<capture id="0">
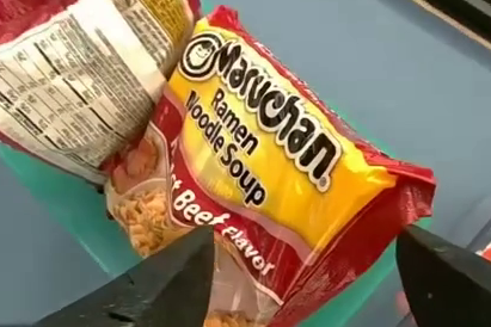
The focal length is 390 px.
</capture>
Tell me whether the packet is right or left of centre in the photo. Left.
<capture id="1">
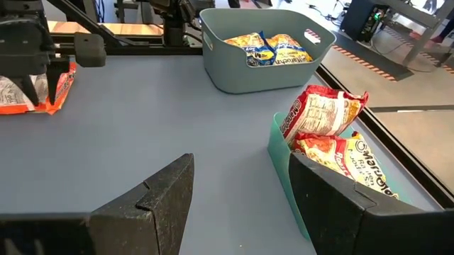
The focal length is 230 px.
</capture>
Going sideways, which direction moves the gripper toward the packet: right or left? Right.
